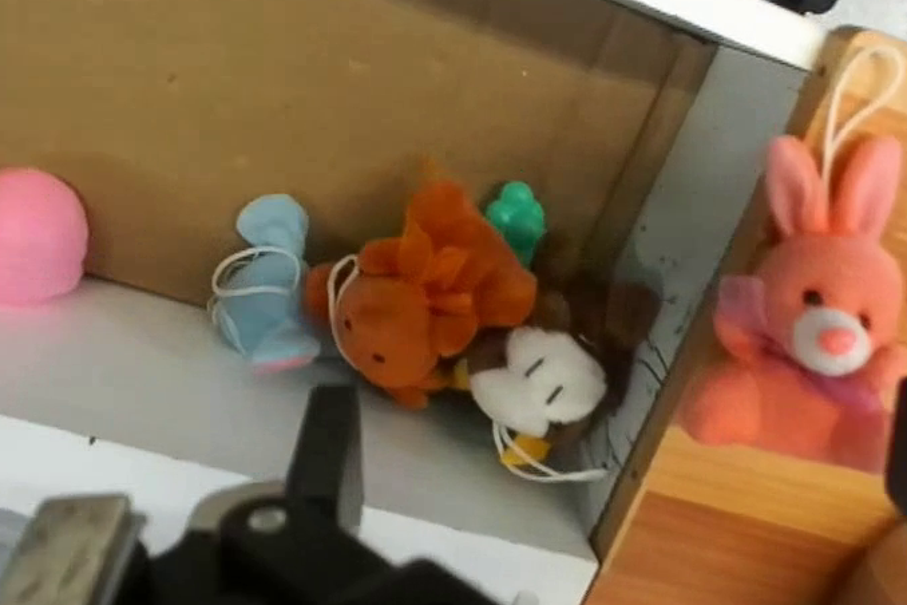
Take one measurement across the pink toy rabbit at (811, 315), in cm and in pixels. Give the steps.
Actual span: about 7.5 cm
Endpoints: (778, 451), (852, 151)
Span in the image = sqrt((852 - 778)^2 + (451 - 151)^2) = 309 px
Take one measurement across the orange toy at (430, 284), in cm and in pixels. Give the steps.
Actual span: about 6.0 cm
Endpoints: (344, 358), (495, 230)
Span in the image = sqrt((495 - 344)^2 + (358 - 230)^2) = 198 px
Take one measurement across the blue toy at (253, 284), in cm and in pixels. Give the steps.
Actual span: about 3.1 cm
Endpoints: (212, 289), (304, 279)
Span in the image = sqrt((304 - 212)^2 + (289 - 279)^2) = 93 px
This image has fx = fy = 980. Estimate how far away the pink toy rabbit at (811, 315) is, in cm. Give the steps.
Distance from the camera = focal length * actual span / span in the image = 980 * 7.5 / 309 = 23.8 cm
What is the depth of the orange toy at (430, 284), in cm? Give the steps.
Distance from the camera = focal length * actual span / span in the image = 980 * 6.0 / 198 = 29.7 cm
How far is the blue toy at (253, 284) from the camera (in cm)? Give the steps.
Distance from the camera = focal length * actual span / span in the image = 980 * 3.1 / 93 = 32.7 cm
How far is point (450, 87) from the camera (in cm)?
32.0
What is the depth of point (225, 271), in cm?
32.5
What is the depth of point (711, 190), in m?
0.282
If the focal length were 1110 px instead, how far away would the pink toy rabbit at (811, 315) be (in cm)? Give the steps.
Distance from the camera = focal length * actual span / span in the image = 1110 * 7.5 / 309 = 26.9 cm
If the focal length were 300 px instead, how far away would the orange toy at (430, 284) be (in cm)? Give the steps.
Distance from the camera = focal length * actual span / span in the image = 300 * 6.0 / 198 = 9.1 cm
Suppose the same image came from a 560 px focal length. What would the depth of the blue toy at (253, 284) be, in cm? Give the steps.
Distance from the camera = focal length * actual span / span in the image = 560 * 3.1 / 93 = 18.7 cm
